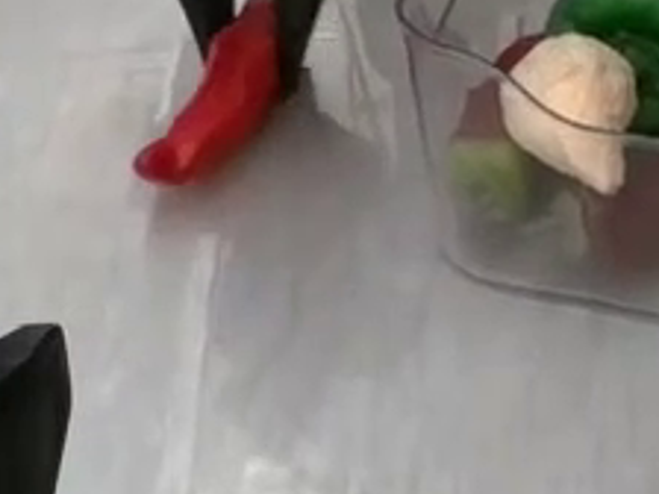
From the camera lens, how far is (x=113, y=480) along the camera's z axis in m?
0.310

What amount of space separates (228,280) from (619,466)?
0.510ft

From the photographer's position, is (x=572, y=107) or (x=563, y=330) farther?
(x=563, y=330)

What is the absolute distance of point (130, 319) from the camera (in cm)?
35.8

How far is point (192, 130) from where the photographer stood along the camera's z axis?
0.385 metres

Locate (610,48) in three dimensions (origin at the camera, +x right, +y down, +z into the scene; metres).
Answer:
(0.091, -0.065, 0.310)

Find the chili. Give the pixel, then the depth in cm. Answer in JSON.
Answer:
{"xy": [213, 110], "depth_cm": 39.1}

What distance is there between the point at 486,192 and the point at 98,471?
0.160m

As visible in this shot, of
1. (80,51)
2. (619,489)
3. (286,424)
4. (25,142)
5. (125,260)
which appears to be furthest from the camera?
(80,51)

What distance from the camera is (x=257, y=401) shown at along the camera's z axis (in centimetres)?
32.8

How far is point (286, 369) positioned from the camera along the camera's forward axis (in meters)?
0.336

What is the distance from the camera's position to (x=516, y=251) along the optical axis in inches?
13.56

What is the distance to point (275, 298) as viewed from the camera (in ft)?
1.180

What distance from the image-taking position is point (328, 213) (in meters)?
0.389

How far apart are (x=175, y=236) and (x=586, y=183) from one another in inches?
6.62

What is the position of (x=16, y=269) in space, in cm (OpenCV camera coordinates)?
(-12.6, 0.9, 38.1)

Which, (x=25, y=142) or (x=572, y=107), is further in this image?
(x=25, y=142)
